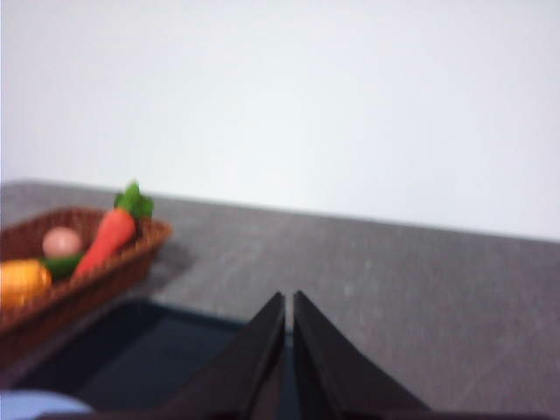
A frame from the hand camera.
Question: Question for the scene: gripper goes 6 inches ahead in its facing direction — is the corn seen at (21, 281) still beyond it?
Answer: Yes

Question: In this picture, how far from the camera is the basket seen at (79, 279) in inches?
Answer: ~15.3 inches

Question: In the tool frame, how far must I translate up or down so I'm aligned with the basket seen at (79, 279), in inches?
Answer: 5.2 inches down

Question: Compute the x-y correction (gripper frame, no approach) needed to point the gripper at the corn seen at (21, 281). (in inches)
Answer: 10.8 inches to the left, then 5.7 inches down

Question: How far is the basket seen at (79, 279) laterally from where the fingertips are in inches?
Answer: 8.0 inches to the left

